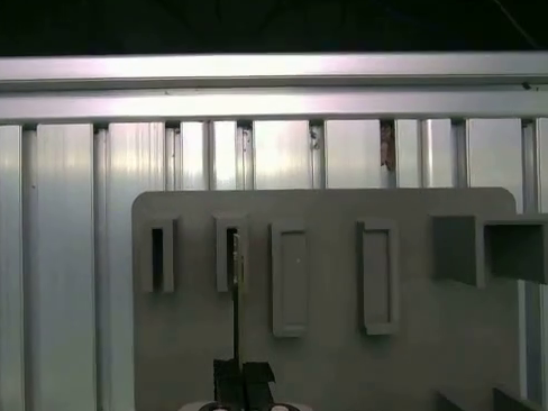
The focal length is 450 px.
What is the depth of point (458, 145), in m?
0.25
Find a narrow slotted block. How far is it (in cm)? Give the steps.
Pixel: (378, 270)
Edge pixels: (377, 219), (380, 333)
Apparent size = √((380 − 377)² + (333 − 219)²) = 114 px
True size ≈ 5.8 cm
Depth = focal length × true size / apparent size = 450 × 5.8 / 114 = 22.9 cm
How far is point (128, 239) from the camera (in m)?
0.24
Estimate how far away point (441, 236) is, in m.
0.23
